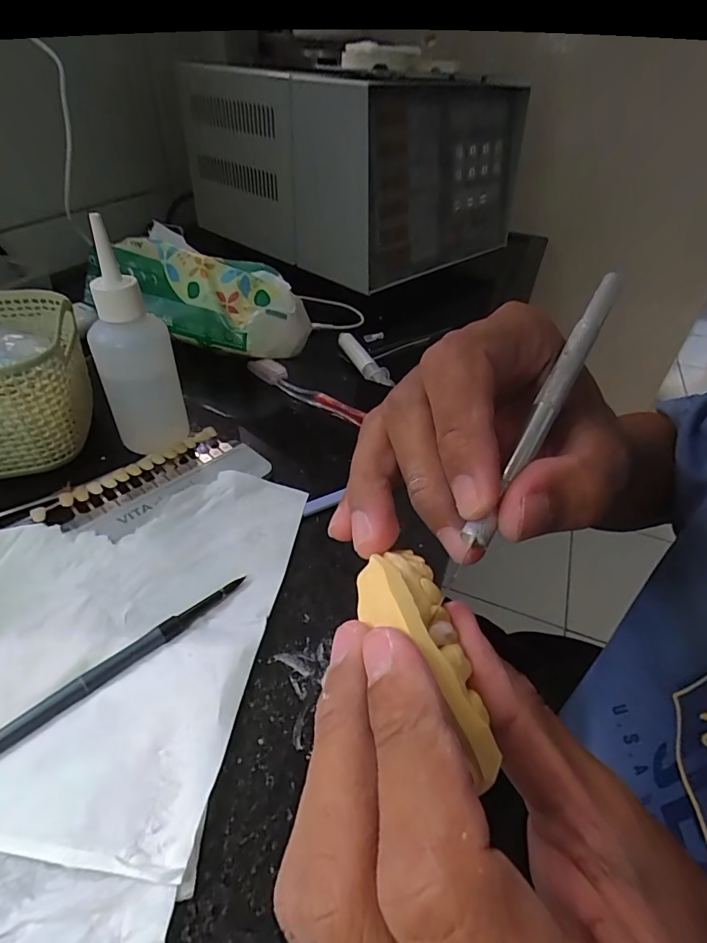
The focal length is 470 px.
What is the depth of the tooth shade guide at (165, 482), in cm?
30.6
